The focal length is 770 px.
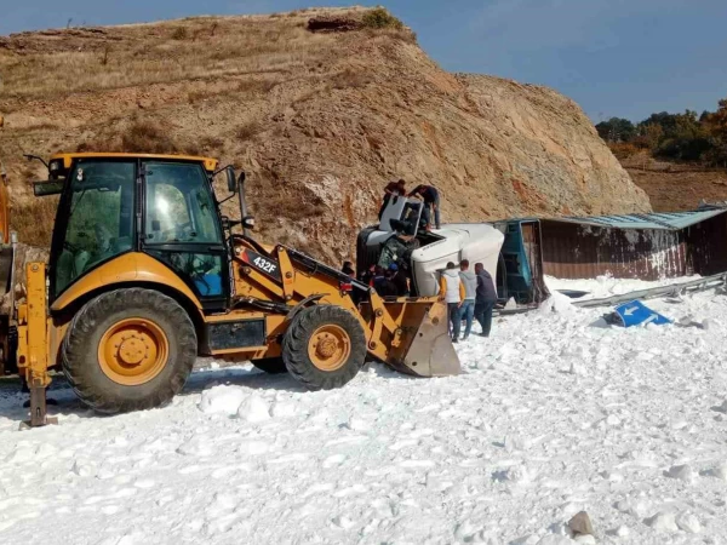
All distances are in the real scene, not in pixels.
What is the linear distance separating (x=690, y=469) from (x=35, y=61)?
3185 cm

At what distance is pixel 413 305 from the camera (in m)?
8.95

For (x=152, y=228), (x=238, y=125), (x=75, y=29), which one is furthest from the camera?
(x=75, y=29)

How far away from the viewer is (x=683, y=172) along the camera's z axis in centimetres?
5075

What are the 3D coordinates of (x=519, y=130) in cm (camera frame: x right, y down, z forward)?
(591, -540, 2937)

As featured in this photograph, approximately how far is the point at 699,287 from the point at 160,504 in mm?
14035

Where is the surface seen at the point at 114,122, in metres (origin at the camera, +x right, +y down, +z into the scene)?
(-8.02, -4.82, 24.91)

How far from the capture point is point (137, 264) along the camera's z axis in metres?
7.25

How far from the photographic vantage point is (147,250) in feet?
24.2

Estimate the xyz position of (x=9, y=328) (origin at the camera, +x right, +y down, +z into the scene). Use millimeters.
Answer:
(-3269, 520, 7132)

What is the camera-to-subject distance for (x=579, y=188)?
95.4ft

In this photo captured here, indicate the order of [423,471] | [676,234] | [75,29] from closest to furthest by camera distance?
[423,471]
[676,234]
[75,29]

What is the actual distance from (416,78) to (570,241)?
39.1 ft

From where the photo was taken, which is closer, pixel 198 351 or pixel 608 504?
pixel 608 504

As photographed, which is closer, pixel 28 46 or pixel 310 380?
pixel 310 380

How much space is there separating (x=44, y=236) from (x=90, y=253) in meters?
14.0

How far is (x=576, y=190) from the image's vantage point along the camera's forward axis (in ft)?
94.2

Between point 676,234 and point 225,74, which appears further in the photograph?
point 225,74

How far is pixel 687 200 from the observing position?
4528 centimetres

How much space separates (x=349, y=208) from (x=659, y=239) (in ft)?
27.1

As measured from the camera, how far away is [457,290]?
11.8m

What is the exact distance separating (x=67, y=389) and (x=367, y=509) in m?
6.34

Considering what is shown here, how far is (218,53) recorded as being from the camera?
103 feet
